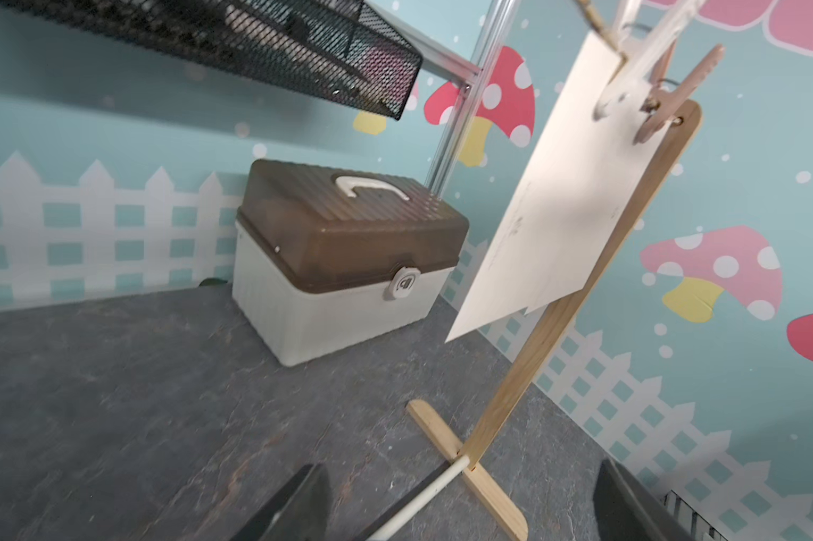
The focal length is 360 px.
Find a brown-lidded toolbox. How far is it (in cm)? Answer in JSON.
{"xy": [349, 241], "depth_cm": 43.8}
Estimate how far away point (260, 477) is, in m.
0.37
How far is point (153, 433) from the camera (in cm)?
36.1
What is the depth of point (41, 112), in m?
0.37
